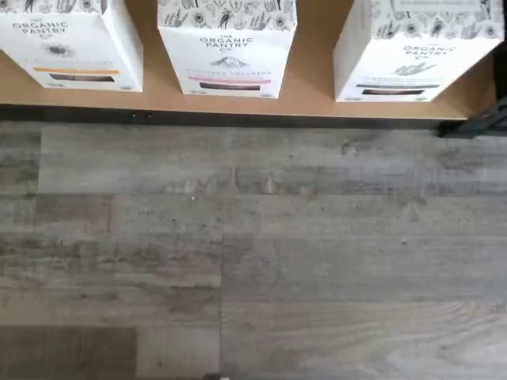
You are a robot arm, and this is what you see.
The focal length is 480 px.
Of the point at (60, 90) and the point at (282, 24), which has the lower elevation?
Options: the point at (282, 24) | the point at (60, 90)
the point at (60, 90)

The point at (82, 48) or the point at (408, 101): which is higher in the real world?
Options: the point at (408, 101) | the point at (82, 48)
the point at (82, 48)

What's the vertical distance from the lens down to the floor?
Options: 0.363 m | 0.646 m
0.646 m

